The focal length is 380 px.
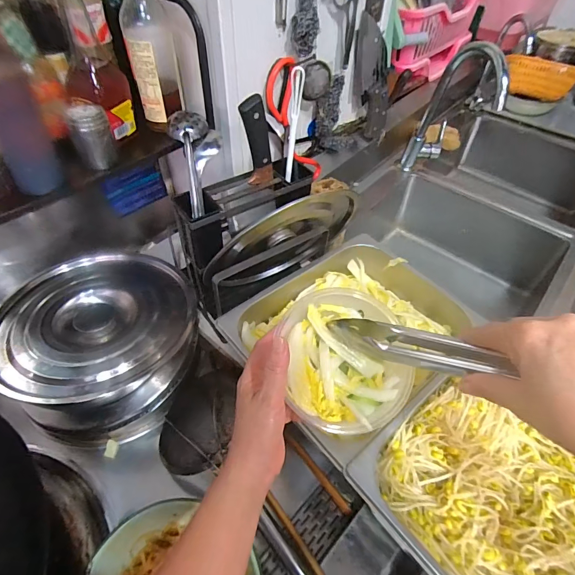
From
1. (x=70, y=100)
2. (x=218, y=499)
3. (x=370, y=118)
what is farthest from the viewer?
(x=370, y=118)

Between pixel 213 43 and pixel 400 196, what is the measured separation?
67.0 cm

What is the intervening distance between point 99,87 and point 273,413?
0.474 meters

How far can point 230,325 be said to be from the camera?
527mm

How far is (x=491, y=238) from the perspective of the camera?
1007 mm

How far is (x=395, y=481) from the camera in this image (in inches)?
17.16

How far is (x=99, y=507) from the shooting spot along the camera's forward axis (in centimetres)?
51.2

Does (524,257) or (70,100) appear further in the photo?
(524,257)

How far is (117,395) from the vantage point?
0.556 m

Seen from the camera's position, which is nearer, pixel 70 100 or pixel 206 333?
pixel 70 100

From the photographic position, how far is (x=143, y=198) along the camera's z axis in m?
0.740

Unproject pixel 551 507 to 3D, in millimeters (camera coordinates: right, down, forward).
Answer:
(292, 244, 425)

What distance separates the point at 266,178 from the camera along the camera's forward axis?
21.60 inches

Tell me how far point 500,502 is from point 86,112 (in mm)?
674

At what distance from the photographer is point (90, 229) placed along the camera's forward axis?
2.354 ft

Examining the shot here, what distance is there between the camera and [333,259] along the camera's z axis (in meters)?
0.649

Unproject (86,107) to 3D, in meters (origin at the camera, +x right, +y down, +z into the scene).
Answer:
(-0.258, -0.231, 0.483)

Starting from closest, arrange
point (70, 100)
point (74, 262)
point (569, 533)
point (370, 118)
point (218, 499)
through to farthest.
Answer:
point (218, 499) < point (569, 533) < point (70, 100) < point (74, 262) < point (370, 118)

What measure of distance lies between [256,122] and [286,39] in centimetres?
23.7

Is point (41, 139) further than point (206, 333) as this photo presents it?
No

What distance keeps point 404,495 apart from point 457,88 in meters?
1.305

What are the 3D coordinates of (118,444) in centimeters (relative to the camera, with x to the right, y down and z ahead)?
(-25.9, 24.1, 57.4)

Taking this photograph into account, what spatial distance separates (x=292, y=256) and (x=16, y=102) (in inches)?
17.58
